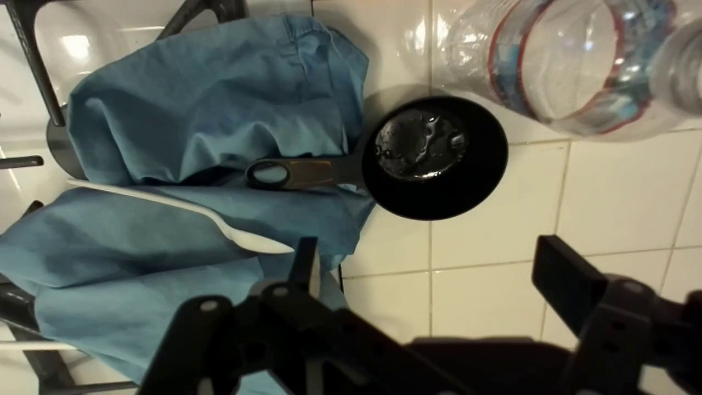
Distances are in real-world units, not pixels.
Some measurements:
direct distance the spot at (109, 148)–the spot at (611, 184) - 38.3 cm
the spot at (72, 340) camera depth - 24.6 cm
the spot at (74, 232) observed depth - 25.2 cm
farther target (the spot at (611, 184), the spot at (109, 148)) - the spot at (611, 184)
camera range to the spot at (401, 274) - 36.9 cm
the spot at (325, 258) to the spot at (129, 86) dist - 17.6 cm
the spot at (129, 86) depth from viewpoint - 25.7 cm
depth of the spot at (325, 258) - 30.7 cm
